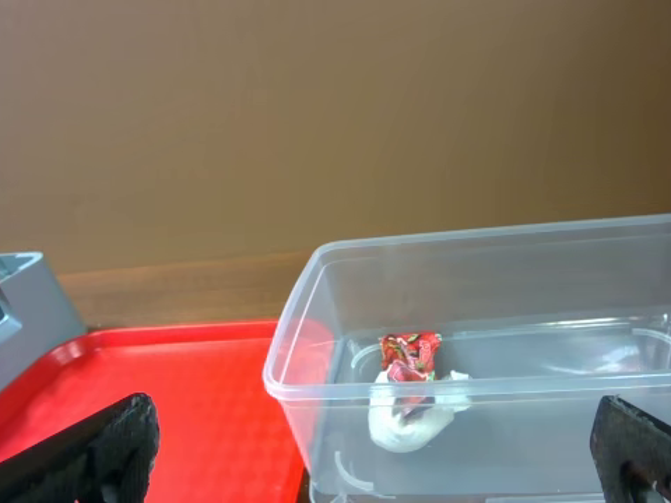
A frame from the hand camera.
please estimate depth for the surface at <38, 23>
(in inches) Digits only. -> 21.6
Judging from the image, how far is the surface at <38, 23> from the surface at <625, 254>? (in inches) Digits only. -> 26.3
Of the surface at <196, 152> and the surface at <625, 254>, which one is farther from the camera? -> surface at <196, 152>
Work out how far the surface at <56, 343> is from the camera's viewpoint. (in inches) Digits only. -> 19.2
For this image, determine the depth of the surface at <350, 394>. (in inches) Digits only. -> 8.9
